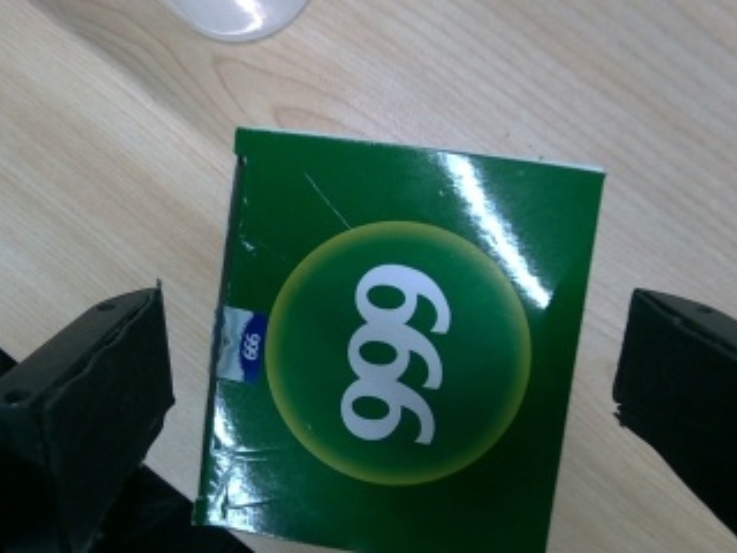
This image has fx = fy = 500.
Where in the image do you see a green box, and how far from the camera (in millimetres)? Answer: (x=401, y=355), 100mm
